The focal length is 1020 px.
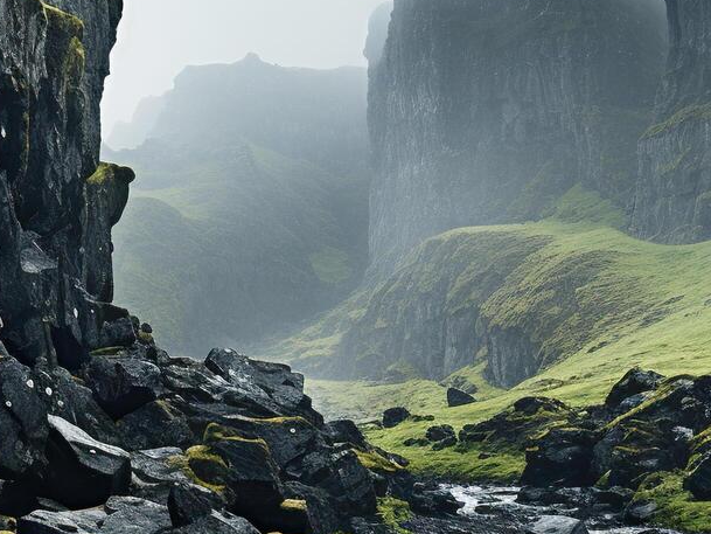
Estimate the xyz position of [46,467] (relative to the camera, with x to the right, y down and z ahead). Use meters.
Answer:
(-10.73, 6.92, 35.08)

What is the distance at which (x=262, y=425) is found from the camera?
65702 millimetres

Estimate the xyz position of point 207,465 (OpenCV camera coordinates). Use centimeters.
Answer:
(-633, 837, 4332)

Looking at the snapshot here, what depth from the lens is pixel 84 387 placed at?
54.7 metres

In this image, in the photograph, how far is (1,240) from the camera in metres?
70.6

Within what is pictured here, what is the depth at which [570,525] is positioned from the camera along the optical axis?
6280cm

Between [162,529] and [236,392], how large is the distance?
47825 millimetres

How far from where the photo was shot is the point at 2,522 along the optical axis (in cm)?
3011

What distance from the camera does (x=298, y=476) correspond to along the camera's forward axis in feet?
212

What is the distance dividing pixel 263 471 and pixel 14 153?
43.8m

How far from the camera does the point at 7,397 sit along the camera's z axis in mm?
36748

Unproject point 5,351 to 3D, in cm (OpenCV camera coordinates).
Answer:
(-1758, 420, 5046)

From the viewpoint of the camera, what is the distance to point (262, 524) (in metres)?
42.8

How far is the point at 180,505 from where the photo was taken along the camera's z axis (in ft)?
99.8
